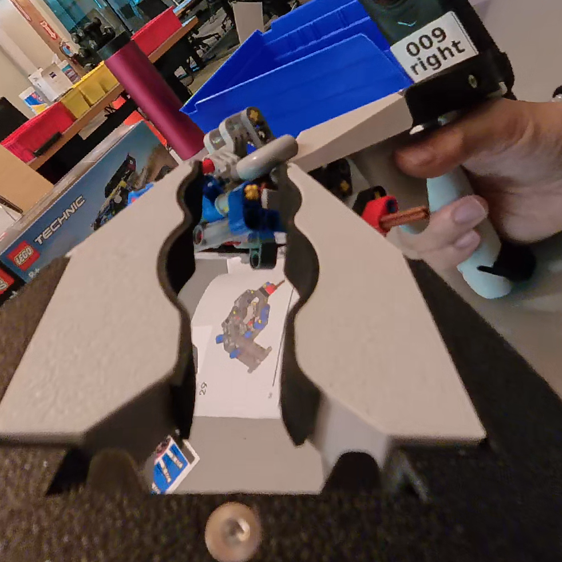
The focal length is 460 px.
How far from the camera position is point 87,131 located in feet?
7.210

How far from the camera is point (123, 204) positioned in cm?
43.8

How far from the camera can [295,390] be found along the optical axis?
7.6cm

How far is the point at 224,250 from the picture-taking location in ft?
0.542

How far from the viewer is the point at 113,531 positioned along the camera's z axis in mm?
53

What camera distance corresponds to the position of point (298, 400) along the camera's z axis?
76 millimetres

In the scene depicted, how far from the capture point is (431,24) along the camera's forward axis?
247 mm

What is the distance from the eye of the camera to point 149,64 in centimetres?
66.0

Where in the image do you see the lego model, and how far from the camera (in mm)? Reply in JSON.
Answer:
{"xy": [238, 196], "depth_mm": 135}
